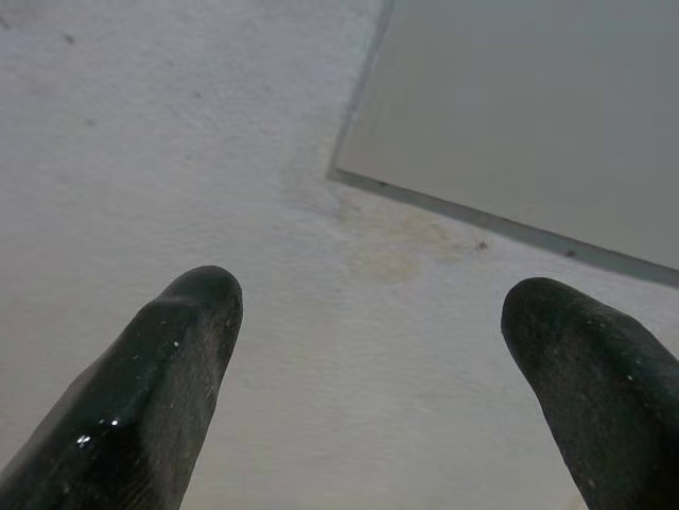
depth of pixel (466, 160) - 0.204 m
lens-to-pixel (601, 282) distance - 0.246 m
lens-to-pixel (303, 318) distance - 0.247 m
